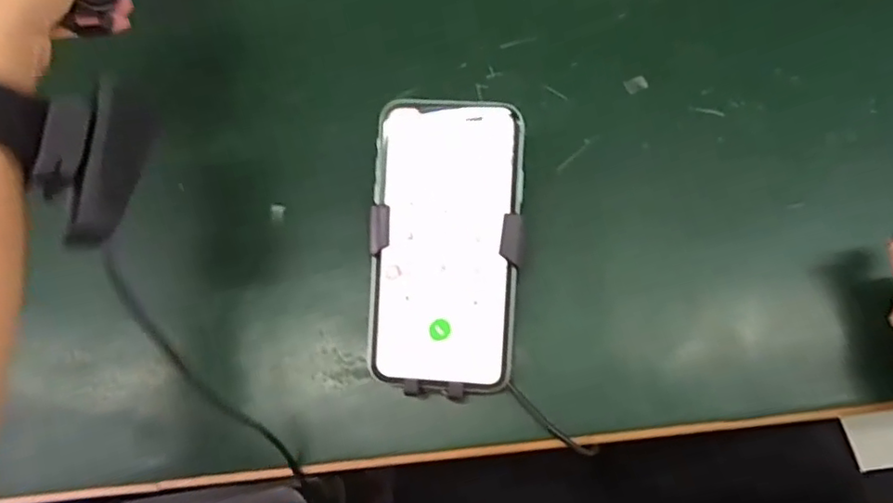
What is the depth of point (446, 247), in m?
0.306
